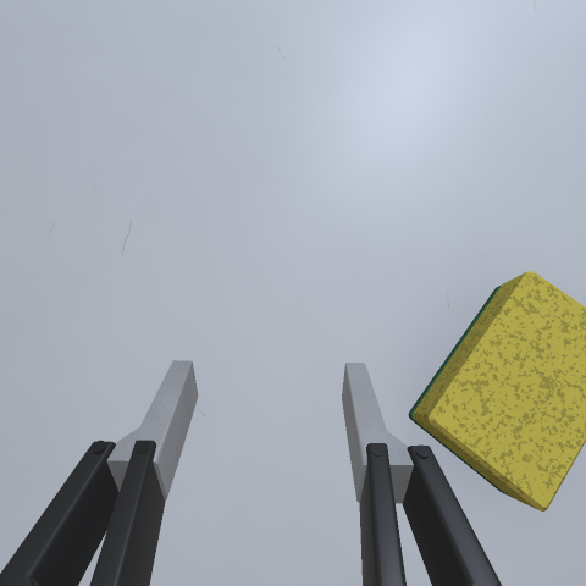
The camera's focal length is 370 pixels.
If the gripper were to line up with the sponge, would it shift left or right?
1. right
2. left
1.
how far point (221, 75) from gripper fingers
1. 8.5 inches
2. 4.3 inches
1.
If the end effector should aim straight at point (115, 16), what in-plane move is needed?
1. right by 4.8 inches, then up by 6.1 inches
2. left by 4.8 inches, then up by 6.1 inches
3. right by 4.8 inches, then down by 6.1 inches
4. left by 4.8 inches, then down by 6.1 inches
2.
How far is point (115, 16) in front of your fingers, counting only the gripper's forward direction?
1. 4.3 inches
2. 8.4 inches
3. 1.2 inches
4. 2.2 inches
2.
How much up or down, in tool terms, separates the jaws' aim from the sponge?
down by 0.2 inches
